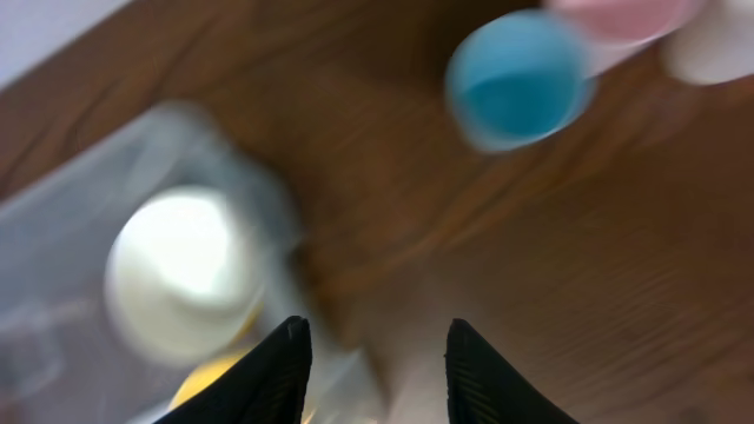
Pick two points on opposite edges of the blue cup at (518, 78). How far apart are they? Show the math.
True size: about 7.6 cm
Edge pixels: (490, 22), (547, 136)
Apparent size = sqrt((547 - 490)^2 + (136 - 22)^2) = 127 px
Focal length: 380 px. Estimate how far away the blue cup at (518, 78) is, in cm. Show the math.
Distance from the camera = focal length * true size / apparent size = 380 * 7.6 / 127 = 22.7 cm
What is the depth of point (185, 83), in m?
0.358
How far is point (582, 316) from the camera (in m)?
0.287
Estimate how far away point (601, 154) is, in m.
0.290
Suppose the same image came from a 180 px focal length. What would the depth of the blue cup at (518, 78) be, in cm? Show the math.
Distance from the camera = focal length * true size / apparent size = 180 * 7.6 / 127 = 10.8 cm
